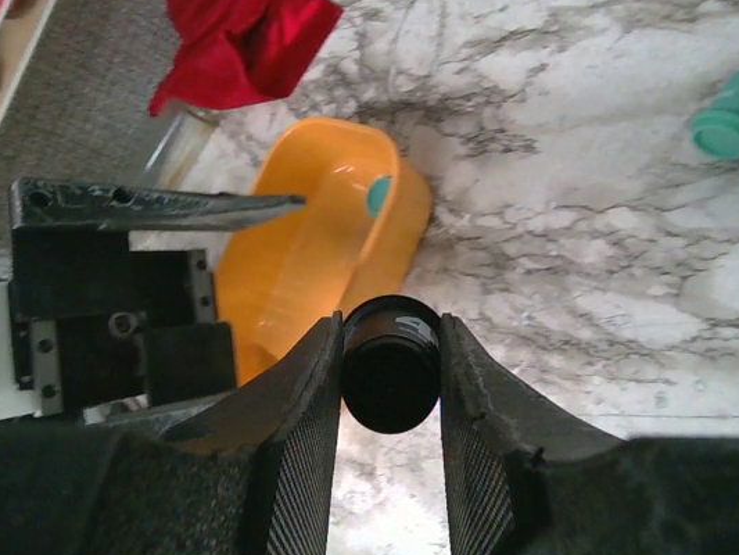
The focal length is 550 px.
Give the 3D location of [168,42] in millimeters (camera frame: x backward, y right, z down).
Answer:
(-764, -280, -329)

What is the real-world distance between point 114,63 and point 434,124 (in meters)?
0.507

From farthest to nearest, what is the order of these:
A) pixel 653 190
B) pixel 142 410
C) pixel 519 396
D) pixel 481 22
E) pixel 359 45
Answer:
pixel 359 45
pixel 481 22
pixel 653 190
pixel 142 410
pixel 519 396

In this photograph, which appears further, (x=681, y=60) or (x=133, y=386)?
(x=681, y=60)

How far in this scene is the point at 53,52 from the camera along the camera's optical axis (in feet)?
2.248

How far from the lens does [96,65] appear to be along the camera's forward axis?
0.721m

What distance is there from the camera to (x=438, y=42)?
1.561 feet

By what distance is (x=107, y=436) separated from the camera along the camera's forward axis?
0.035 metres

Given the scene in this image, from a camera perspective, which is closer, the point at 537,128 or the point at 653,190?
the point at 653,190

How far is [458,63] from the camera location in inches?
17.89

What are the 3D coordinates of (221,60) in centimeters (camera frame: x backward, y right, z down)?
(-61.8, -16.7, -24.6)

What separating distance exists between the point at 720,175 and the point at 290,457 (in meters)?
0.324

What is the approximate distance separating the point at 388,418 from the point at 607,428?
21.6 cm

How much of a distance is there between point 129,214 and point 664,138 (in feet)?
1.006

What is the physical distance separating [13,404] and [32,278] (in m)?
0.053

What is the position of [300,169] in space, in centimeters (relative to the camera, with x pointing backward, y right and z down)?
(-49.7, -6.2, -9.8)

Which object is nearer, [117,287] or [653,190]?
[117,287]

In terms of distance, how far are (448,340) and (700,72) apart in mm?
309

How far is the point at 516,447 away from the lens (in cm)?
6.4

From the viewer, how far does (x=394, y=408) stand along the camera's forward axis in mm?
143

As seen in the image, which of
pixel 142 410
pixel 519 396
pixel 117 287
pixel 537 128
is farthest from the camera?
pixel 537 128

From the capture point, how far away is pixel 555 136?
37.6 cm

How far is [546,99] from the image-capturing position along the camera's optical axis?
389 mm
